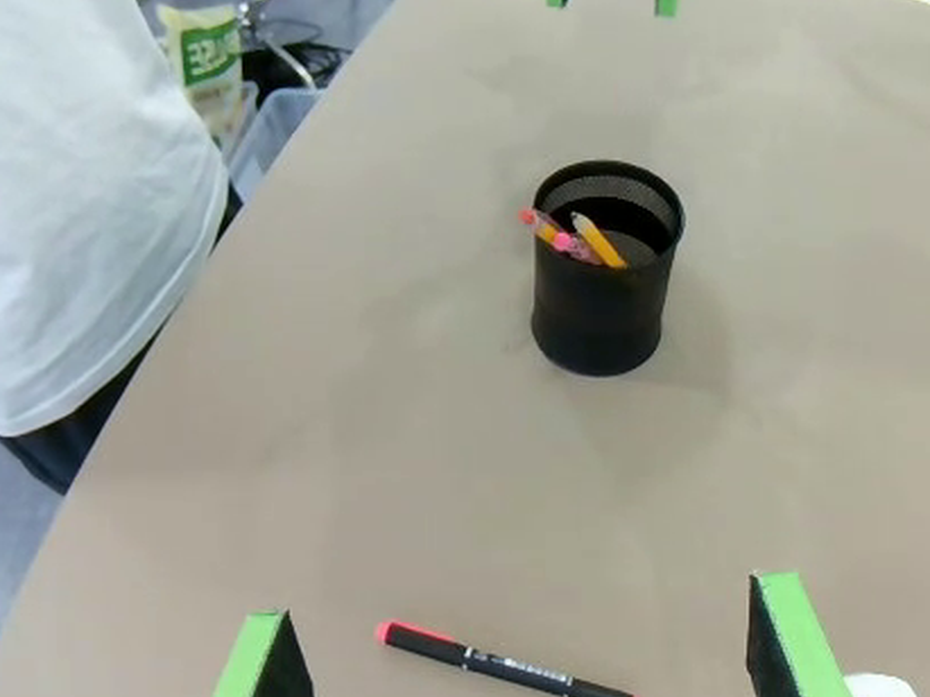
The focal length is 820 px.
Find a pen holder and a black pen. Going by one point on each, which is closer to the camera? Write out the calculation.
Pen holder: at (596, 313), depth: about 44.9 cm
Black pen: at (397, 634), depth: about 40.4 cm
Depths: 40.4 < 44.9
Answer: black pen
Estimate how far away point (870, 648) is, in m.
0.399
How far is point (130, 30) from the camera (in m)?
0.560
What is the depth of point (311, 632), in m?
0.415
